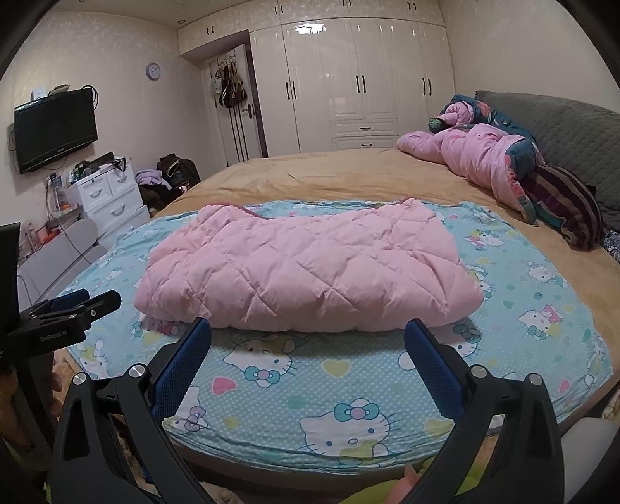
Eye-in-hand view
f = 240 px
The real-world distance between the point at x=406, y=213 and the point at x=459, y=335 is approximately 25cm.
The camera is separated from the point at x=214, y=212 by 51cm.
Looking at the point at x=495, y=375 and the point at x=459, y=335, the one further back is the point at x=459, y=335.
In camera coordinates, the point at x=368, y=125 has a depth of 238cm.
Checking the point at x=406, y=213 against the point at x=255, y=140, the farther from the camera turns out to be the point at x=255, y=140.
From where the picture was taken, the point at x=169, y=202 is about 171cm away.
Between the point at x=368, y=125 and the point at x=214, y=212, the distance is 250cm.
